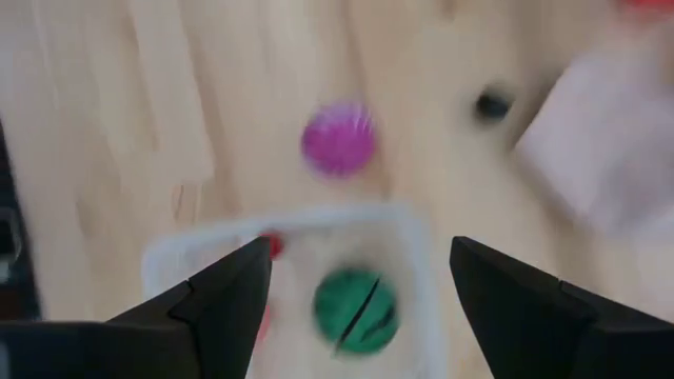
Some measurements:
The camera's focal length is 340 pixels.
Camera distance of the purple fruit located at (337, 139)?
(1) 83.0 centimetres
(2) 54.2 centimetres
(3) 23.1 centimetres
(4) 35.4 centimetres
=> (3)
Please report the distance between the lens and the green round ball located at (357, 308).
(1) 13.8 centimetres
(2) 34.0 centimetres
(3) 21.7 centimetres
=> (3)
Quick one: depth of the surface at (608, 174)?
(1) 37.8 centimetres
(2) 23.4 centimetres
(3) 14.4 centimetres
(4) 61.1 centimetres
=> (2)
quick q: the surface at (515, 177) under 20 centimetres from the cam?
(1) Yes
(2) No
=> (2)
